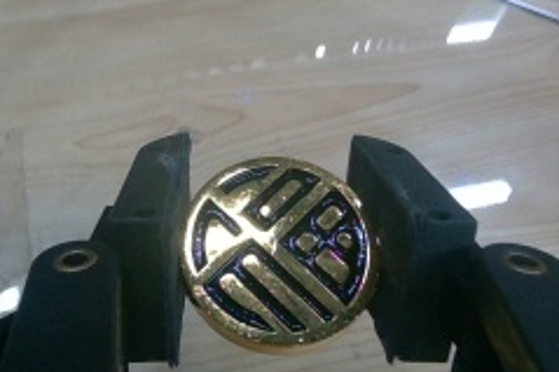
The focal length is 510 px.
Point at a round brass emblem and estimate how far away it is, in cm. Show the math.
Position in the image: (279, 265)
Edge pixels: (186, 279), (367, 229)
Size in the image = sqrt((367 - 186)^2 + (279 - 229)^2) = 188 px
True size ≈ 3.3 cm
Depth = focal length * true size / size in the image = 510 * 3.3 / 188 = 9.0 cm
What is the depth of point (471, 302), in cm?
7.2
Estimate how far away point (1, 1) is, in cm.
21.5
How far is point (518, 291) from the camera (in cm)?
6.4
